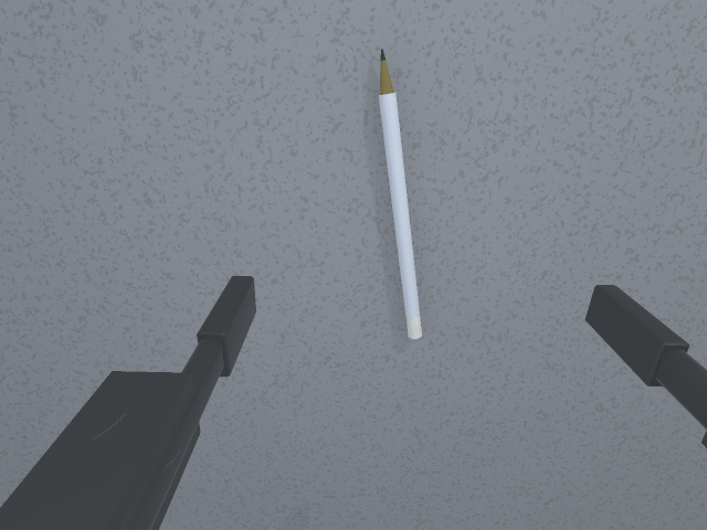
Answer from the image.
Query: Seen from my wrist camera, is the pen above or below my line, and how far? Measure in inches.
Result: up 0.5 inches
Query: Say whether the arm needs to shift left or right to align with point column 438, row 141.
Result: right
Query: how far to point column 574, row 19 from the fingertips
Measure in inches.
Result: 5.5 inches
Query: I need to center on point column 671, row 441. Shift left or right?
Result: right
Query: Still short of the pen after the jaws advance 6 inches straight ahead?
Result: no
Query: Estimate the distance between the camera and point column 438, row 141. Measure in inches.
Result: 7.7 inches
